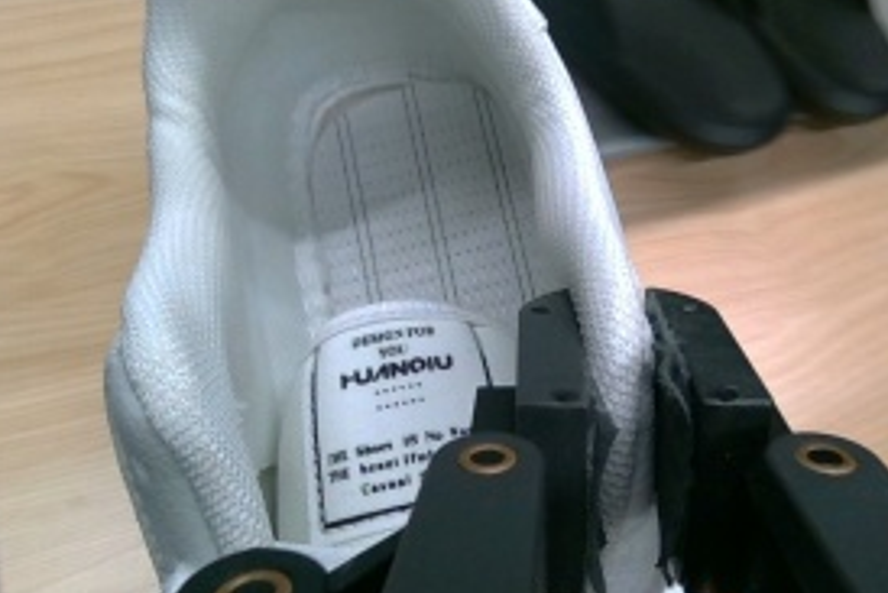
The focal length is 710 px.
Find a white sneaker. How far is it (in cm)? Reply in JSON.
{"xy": [377, 170], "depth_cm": 18.4}
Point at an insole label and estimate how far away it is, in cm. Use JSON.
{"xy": [400, 377], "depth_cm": 15.2}
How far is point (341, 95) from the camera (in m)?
0.18
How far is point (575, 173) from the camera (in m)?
0.11
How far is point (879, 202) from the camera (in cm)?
38.2
